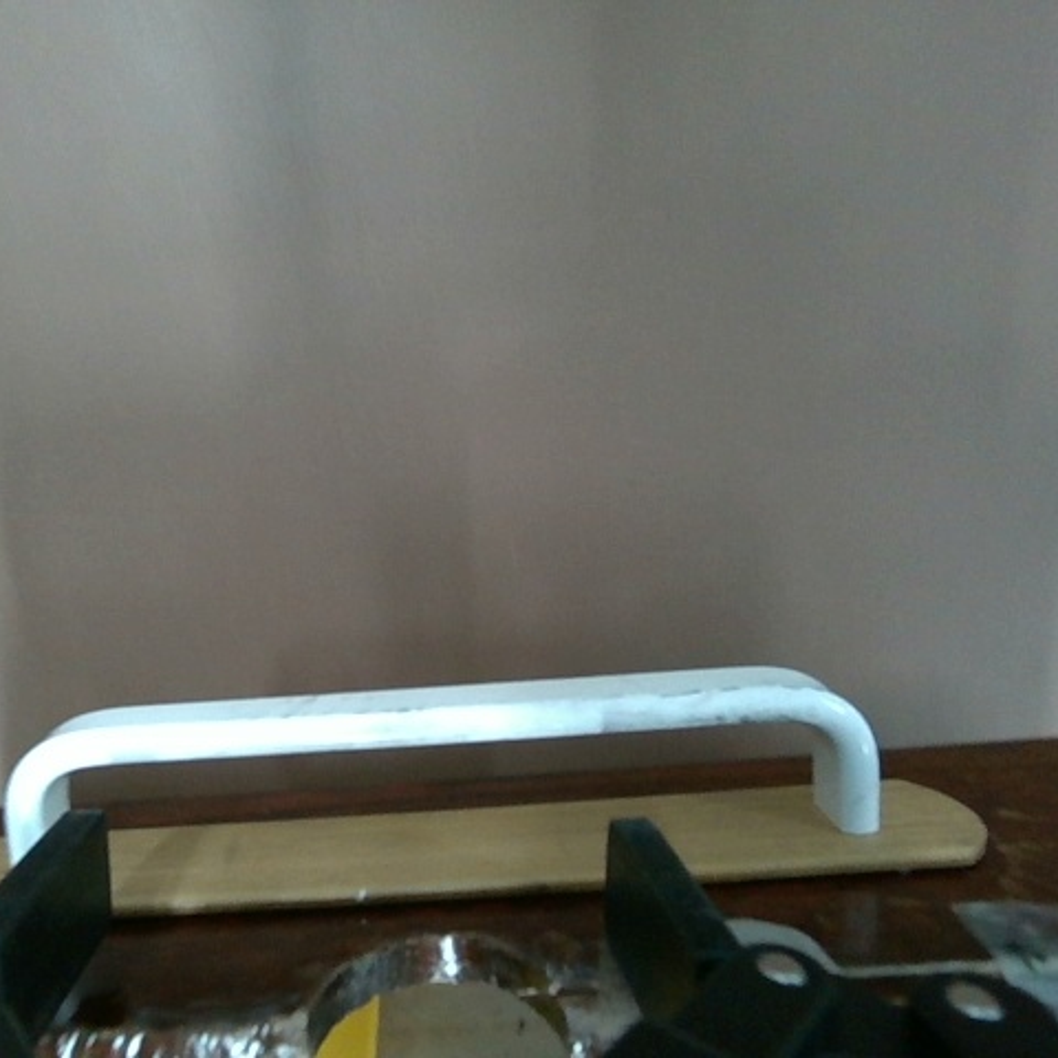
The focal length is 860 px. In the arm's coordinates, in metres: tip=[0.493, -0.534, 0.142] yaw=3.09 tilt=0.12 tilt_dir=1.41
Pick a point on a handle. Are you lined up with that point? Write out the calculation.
Handle: pixel (428, 724)
Spot straight below the gripper: (389, 625)
Offset right in the picture ≈ 0.014 m
Offset up in the picture ≈ 0.022 m (measured parallel to the ground, though from here the point appears below the landing spot)
Picture right, in the arm's axes = (cos(yaw), sin(yaw)) = (cos(3.09), sin(3.09)) = (-0.999, 0.052)
Picture up, in the arm's axes = (-sin(yaw), cos(yaw)) = (-0.052, -0.999)
Move = offset right · picture right + offset up · picture up = 0.014 · (-0.999, 0.052) + 0.022 · (-0.052, -0.999) = (-0.015, -0.021) m
Goal = tip + move = (0.493, -0.534) + (-0.015, -0.021) = (0.478, -0.555) m
Distance to move = √((-0.015)² + (-0.021)²) = 0.026 m
Lined up (within 0.02 m)? 0.026 ≥ 0.02, so no
